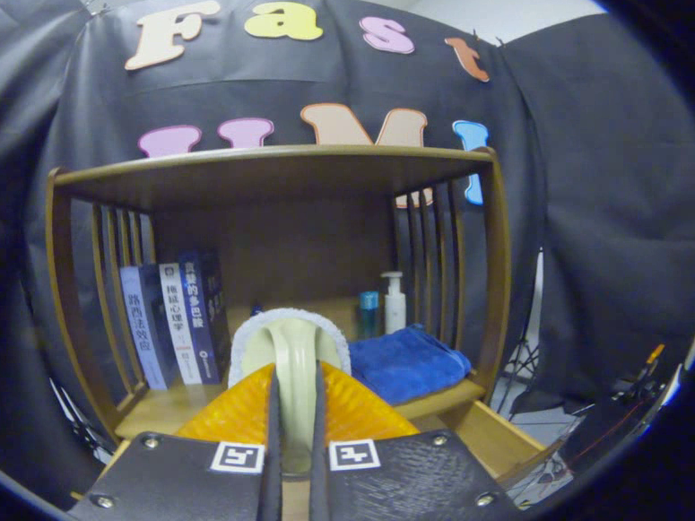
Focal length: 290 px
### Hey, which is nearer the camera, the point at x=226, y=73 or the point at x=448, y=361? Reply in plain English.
Looks like the point at x=448, y=361.

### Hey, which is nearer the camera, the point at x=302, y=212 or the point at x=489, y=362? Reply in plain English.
Looks like the point at x=489, y=362.

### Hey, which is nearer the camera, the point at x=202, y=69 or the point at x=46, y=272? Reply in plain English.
Looks like the point at x=46, y=272.

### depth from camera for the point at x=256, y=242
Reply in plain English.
I'd estimate 59.3 cm.

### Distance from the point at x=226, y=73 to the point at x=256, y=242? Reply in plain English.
About 51.7 cm, straight-line.

